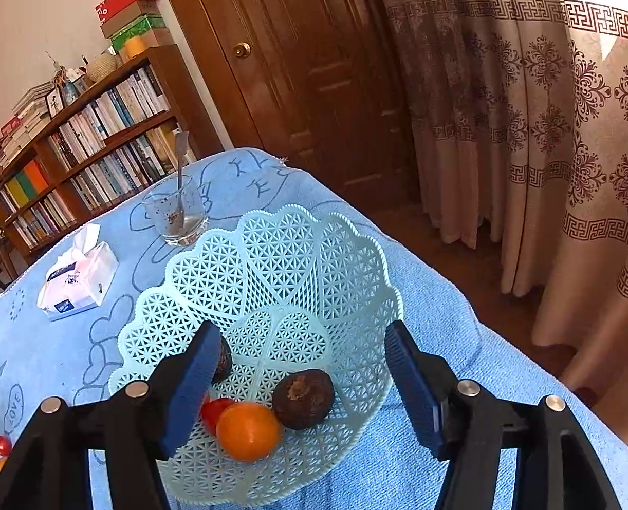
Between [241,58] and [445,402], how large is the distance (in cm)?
136.8

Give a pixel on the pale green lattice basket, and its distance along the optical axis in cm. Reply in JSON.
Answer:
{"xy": [303, 259], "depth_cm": 24.7}

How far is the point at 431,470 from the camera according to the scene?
0.128 meters

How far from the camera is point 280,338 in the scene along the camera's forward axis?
23.0 centimetres

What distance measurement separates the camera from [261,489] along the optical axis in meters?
0.123

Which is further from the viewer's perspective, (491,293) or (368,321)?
(491,293)

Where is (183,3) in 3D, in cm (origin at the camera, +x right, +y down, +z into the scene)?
(-52.2, -103.1, 90.6)

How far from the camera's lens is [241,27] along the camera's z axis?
1.008 meters

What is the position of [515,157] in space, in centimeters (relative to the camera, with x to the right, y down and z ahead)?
(49.1, -23.0, 62.9)

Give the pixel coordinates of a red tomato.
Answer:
(214, 415)

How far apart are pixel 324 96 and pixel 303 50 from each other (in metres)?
0.221

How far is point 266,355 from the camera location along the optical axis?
0.224m

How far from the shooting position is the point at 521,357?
15.4cm

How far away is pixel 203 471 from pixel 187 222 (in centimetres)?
29.9

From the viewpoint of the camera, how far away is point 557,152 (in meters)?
0.571

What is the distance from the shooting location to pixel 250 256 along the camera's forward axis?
26.6 cm

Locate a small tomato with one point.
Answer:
(1, 446)

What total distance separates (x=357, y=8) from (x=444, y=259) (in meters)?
1.054

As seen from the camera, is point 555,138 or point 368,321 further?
point 555,138

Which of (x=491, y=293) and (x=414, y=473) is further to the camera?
(x=491, y=293)
